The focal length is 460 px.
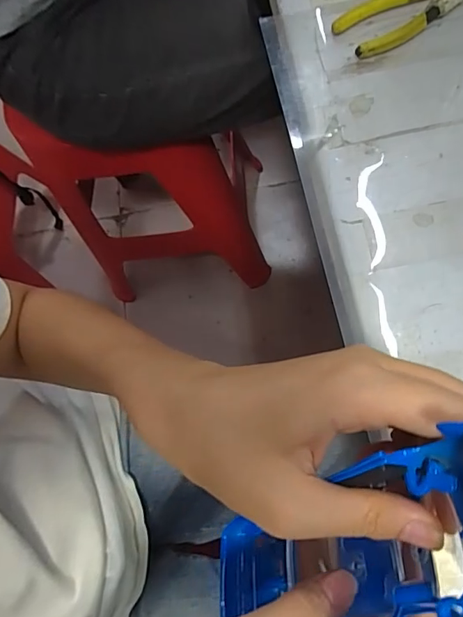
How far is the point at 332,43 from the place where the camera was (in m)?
0.35

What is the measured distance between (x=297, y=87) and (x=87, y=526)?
0.38 m

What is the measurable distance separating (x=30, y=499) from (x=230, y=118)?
523 mm

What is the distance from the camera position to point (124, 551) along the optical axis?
15.97 inches

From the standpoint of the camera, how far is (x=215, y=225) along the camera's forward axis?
3.159ft

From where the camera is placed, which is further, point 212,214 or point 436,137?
point 212,214

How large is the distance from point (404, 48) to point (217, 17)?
0.29 meters

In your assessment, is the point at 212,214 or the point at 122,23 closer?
the point at 122,23

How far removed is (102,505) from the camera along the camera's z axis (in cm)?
41.1

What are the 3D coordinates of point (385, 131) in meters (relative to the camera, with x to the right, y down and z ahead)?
(0.113, -0.127, 0.305)

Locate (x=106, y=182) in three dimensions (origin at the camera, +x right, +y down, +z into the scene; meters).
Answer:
(-0.297, -0.336, 1.299)

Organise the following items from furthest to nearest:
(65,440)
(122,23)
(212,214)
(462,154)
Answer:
(212,214) → (122,23) → (65,440) → (462,154)

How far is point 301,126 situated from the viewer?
0.33 m

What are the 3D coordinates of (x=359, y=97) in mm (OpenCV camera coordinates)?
(99, -157, 322)

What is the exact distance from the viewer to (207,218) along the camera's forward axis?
36.78 inches

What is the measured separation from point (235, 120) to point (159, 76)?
0.454 feet

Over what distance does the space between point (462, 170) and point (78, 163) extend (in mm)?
625

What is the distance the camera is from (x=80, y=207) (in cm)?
88.1

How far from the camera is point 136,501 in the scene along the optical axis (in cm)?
44.5

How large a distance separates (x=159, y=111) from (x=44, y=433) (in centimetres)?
40.4

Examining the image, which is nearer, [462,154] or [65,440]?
[462,154]

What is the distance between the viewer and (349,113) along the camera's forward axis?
0.32 meters

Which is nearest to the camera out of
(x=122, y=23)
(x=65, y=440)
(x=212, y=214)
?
(x=65, y=440)
